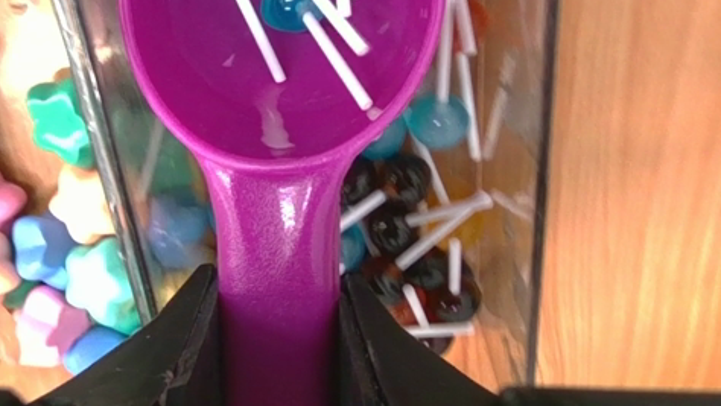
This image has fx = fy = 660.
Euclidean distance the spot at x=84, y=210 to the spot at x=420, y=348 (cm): 11.1
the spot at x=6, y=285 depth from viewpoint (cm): 17.3
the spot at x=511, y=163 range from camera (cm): 18.3
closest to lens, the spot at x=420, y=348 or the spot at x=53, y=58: spot at x=420, y=348
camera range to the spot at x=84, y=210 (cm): 17.0
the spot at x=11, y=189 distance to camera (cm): 17.7
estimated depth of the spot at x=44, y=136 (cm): 16.3
